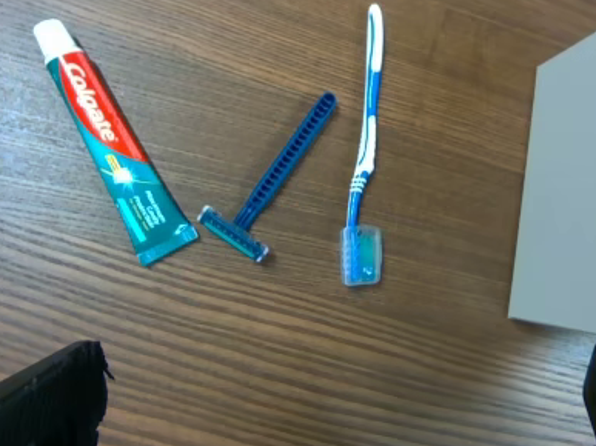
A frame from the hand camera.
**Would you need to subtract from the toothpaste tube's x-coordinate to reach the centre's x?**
no

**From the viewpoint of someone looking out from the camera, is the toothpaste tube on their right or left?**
left

